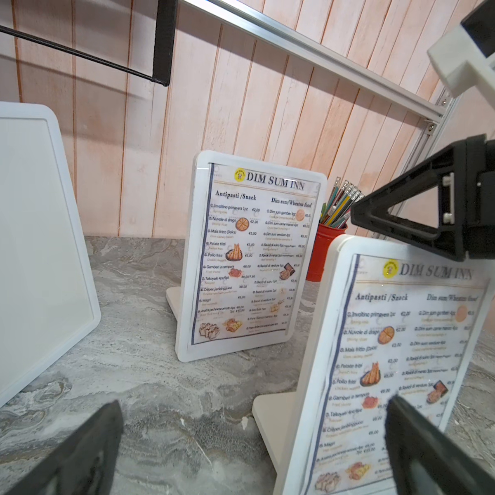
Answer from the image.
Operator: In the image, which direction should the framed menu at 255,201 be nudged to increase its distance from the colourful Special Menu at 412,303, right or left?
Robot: left
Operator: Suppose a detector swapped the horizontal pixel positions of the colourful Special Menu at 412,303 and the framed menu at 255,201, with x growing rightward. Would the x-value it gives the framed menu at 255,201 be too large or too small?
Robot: too large
